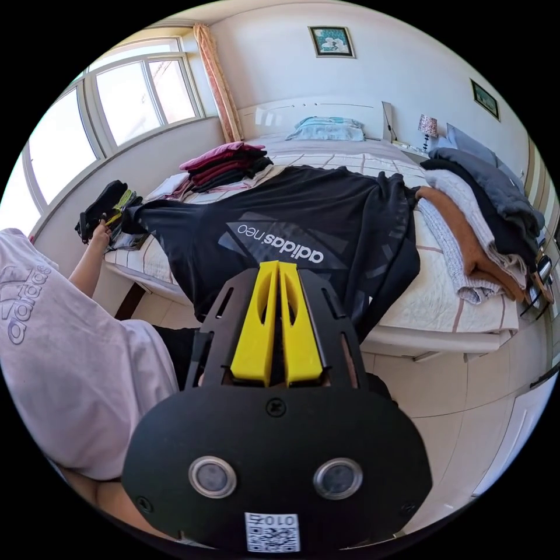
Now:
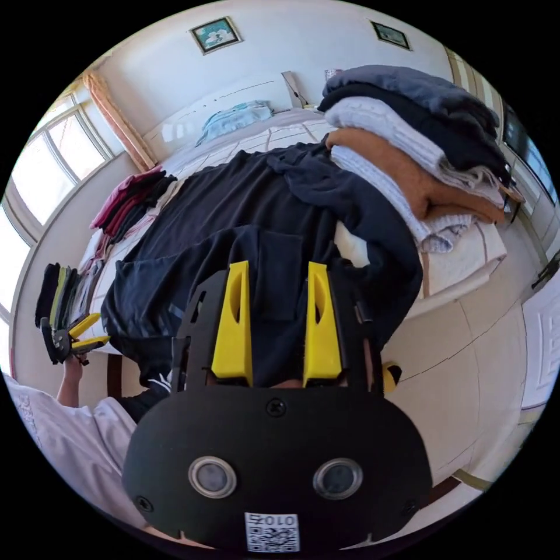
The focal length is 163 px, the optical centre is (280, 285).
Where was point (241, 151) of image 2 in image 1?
[344, 167]
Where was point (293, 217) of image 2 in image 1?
[386, 240]
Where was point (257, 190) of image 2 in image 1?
[359, 207]
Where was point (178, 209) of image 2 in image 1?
[279, 190]
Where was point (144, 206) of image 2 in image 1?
[243, 173]
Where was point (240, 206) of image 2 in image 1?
[345, 214]
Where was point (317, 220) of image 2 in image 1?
[403, 249]
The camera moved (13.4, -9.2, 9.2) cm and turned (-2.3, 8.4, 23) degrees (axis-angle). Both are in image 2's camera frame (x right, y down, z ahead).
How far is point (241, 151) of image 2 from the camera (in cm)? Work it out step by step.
Match in image 1: (344, 167)
Lens distortion: too large to triangulate
Depth by eye ~ 58.1 cm
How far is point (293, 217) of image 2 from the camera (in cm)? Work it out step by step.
Match in image 1: (386, 240)
Lens distortion: too large to triangulate
Depth by eye ~ 31.6 cm
